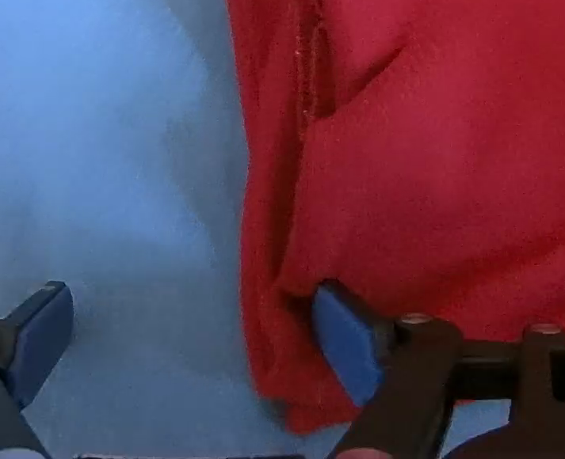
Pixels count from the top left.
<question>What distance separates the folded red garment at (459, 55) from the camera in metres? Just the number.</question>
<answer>0.154</answer>
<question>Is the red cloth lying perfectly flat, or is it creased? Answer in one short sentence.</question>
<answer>The red cloth is creased and folded.</answer>
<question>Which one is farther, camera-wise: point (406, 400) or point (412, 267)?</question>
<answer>point (412, 267)</answer>
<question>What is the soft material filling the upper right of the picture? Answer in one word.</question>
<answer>Fabric</answer>
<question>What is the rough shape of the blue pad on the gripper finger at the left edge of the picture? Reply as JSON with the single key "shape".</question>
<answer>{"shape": "rectangular"}</answer>
